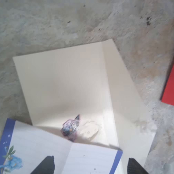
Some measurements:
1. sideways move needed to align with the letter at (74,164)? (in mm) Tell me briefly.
Measured sideways from the fingers, the position of the letter at (74,164) is 21mm left.
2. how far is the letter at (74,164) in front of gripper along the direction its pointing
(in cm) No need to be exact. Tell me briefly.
The approach-axis offset between the TCP and the letter at (74,164) is 4cm.
